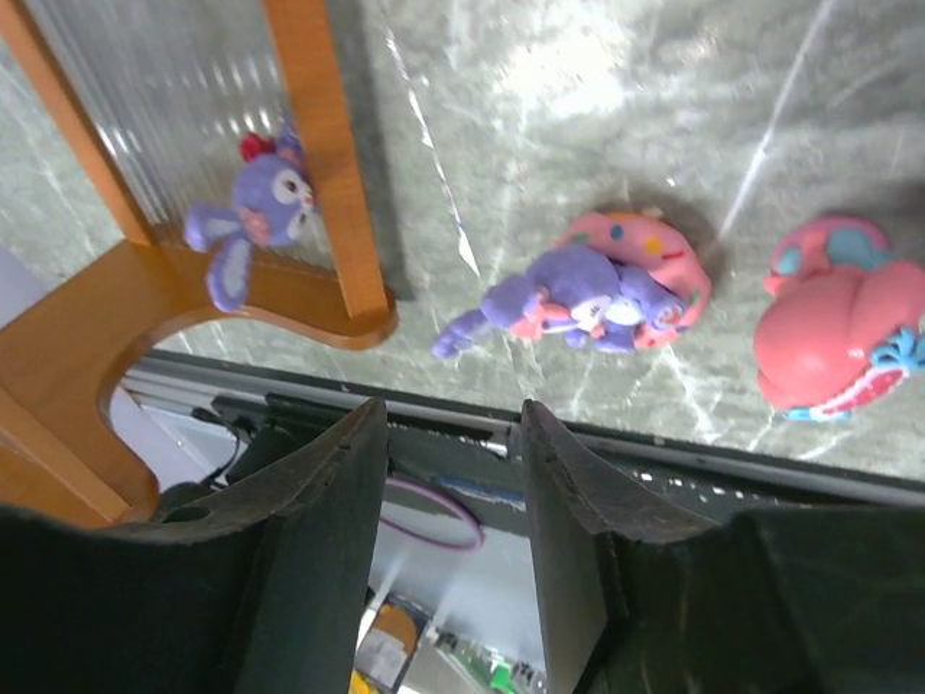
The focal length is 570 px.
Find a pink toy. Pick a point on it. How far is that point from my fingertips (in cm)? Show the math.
Where the fingertips would meet: pixel (453, 414), depth ~ 14.9 cm
Pink toy: pixel (836, 336), depth ~ 15.3 cm
Ahead = object depth - fingertip depth = 15.3 - 14.9 = 0.4 cm
Right of the fingertips ~ 10.4 cm
Down from the fingertips ~ -2.1 cm
Total distance = sqrt(ahead**2 + right**2 + down**2) = sqrt(0.4**2 + 10.4**2 + (-2.1)**2) = 10.6 cm
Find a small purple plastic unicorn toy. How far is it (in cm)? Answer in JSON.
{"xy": [580, 295], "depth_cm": 18.8}
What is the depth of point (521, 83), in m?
0.19
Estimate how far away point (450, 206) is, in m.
0.25
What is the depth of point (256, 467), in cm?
45.7
